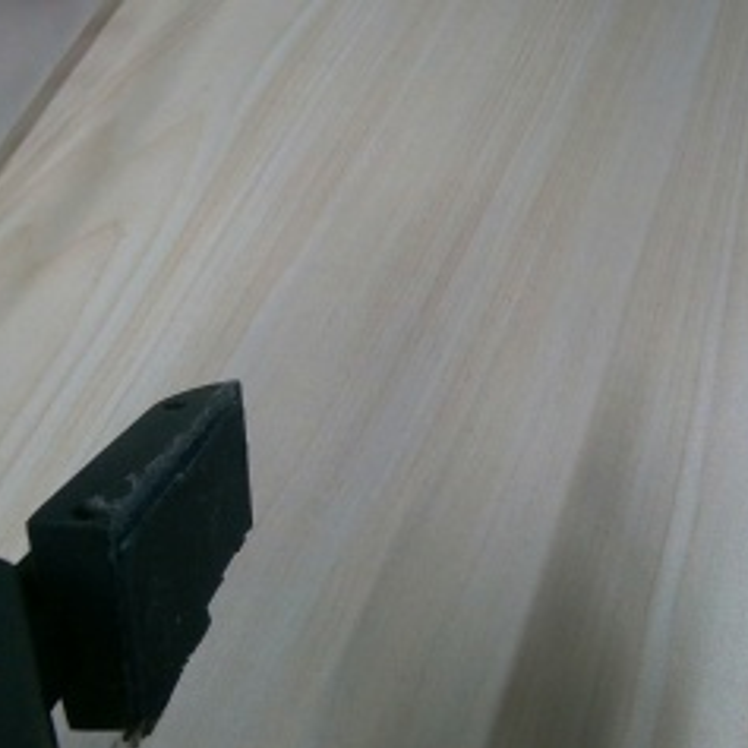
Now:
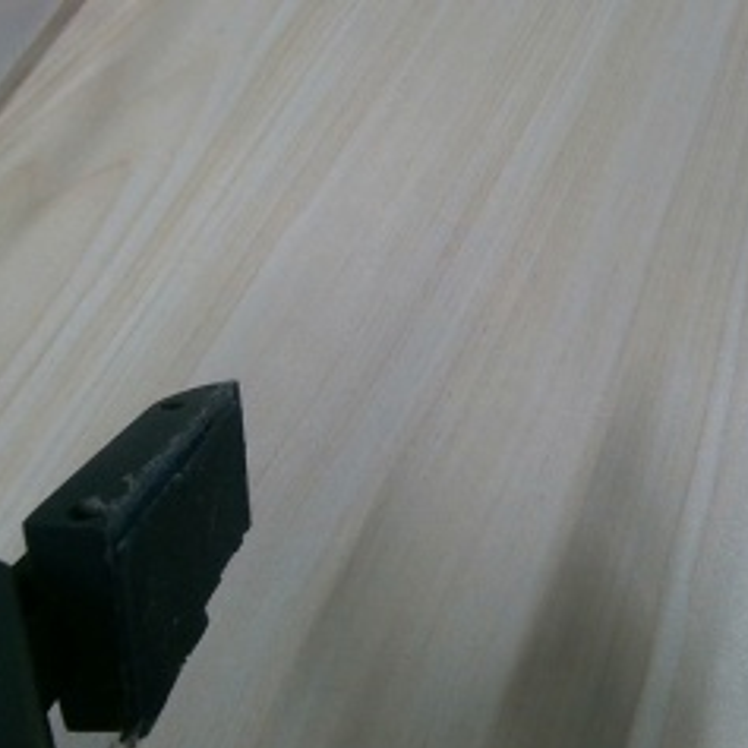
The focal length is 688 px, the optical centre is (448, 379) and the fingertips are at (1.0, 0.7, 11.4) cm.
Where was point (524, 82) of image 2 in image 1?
[501, 129]
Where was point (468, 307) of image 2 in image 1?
[451, 356]
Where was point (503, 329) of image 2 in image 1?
[486, 376]
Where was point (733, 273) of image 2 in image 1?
[708, 312]
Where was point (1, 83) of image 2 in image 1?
out of view
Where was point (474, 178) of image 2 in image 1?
[455, 227]
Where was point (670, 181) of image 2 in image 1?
[645, 222]
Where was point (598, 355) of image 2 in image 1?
[578, 398]
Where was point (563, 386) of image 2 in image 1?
[545, 429]
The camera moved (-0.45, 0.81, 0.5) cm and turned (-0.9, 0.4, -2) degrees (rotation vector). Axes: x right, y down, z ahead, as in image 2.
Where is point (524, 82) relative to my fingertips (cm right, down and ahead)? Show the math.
Match in image 1: (501, 129)
Lens distortion: small
Without the rotation = (501, 129) rotated by (0.9, -0.4, 2) degrees = (505, 119)
Disparity in y = 119 − 82 = 37 px
Pixels from centre = 119 − 379 = -260 px
Depth = (focal length × move down − pixels from centre × move ahead) / disparity = (688 × 0.81 − (-260) × 0.5) / 37 = (557.28 − (-130)) / 37 = 687.28 / 37 = 18.6 cm
Right of the camera = (x − centre x) × depth / focal length = (524 − 448) × 18.6 / 688 = 2.1 cm
Down from the camera = (y − centre y) × depth / focal length = (82 − 379) × 18.6 / 688 = -8.0 cm
From the fingertips = (right, down, depth) − fingertips = (2.1, -8.0, 18.6) − (1.0, 0.7, 11.4) = (1.1, -8.7, 7.2) cm
Between the fingers? no
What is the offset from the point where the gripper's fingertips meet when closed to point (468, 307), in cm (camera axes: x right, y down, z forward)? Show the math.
Match in image 1: (451, 356)
Lens distortion: small
Without the rotation = (451, 356) rotated by (0.9, -0.4, 2) degrees = (447, 345)
Disparity in y = 345 − 307 = 38 px
Pixels from centre = 345 − 379 = -34 px
Depth = (focal length × move down − pixels from centre × move ahead) / disparity = (688 × 0.81 − (-34) × 0.5) / 38 = (557.28 − (-17)) / 38 = 574.28 / 38 = 15.1 cm
Right of the camera = (x − centre x) × depth / focal length = (468 − 448) × 15.1 / 688 = 0.4 cm
Down from the camera = (y − centre y) × depth / focal length = (307 − 379) × 15.1 / 688 = -1.6 cm
From the fingertips = (right, down, depth) − fingertips = (0.4, -1.6, 15.1) − (1.0, 0.7, 11.4) = (-0.6, -2.3, 3.7) cm
Between the fingers? no
